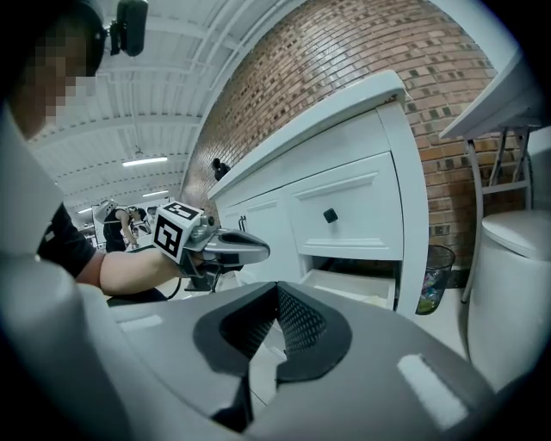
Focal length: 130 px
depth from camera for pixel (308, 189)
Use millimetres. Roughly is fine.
330mm
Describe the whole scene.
A white cabinet stands along a brick wall in a large room with a white ceiling and strip lights, and its lower drawer is pulled open. On the left, a person holds a grey device with a black-and-white marker cube on it, and other people are visible in the background. A gripper with dark textured fingers fills the bottom of the view, and a bin and a rounded white object are on the right.
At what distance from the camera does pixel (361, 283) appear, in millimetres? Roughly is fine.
308mm
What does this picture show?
A fisheye view from a gripper facing a white cabinet with drawers against a brick wall, with a person holding another gripper-like device on the left.
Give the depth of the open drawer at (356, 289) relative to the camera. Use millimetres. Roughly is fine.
317mm
